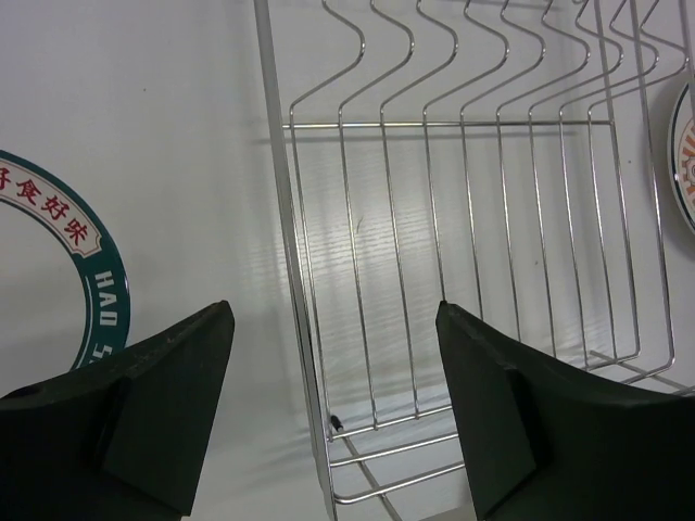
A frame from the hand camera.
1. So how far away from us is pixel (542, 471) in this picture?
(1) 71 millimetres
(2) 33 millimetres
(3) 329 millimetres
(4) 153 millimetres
(1)
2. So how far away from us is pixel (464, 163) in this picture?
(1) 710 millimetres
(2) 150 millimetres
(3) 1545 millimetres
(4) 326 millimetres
(4)
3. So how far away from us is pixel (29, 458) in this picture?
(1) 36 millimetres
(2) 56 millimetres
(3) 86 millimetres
(2)
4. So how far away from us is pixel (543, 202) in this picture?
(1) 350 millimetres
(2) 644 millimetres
(1)
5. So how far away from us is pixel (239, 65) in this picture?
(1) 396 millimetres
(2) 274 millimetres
(2)
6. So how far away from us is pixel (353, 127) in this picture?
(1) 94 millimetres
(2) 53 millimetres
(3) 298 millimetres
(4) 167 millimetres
(3)
